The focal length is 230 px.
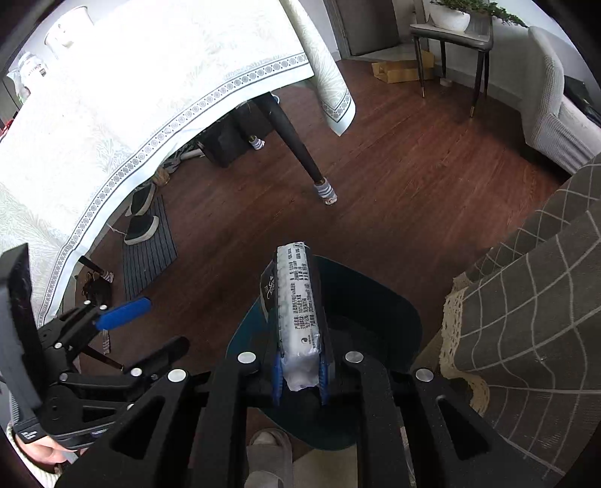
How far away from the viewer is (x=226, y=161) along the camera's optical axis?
1.000m

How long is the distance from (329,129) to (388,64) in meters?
0.814

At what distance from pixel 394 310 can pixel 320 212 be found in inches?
18.79

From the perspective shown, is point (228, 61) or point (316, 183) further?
point (316, 183)

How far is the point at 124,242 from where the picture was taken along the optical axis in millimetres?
1048

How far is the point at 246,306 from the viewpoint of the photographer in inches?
25.27

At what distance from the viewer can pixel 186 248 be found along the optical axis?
32.95 inches

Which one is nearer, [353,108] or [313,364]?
[313,364]

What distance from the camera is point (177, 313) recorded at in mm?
704

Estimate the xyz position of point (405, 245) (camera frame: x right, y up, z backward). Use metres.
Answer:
(0.289, 0.020, -0.585)

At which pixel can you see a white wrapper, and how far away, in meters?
[298,300], 0.101 meters

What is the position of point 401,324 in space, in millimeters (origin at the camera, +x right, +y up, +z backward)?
(153, -107, -311)

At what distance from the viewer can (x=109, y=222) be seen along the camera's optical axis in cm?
122.7

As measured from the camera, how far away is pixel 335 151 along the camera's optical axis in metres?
0.848

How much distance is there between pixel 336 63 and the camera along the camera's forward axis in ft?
4.842

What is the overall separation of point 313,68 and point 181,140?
0.853 feet

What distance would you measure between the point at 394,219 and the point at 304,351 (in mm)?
629
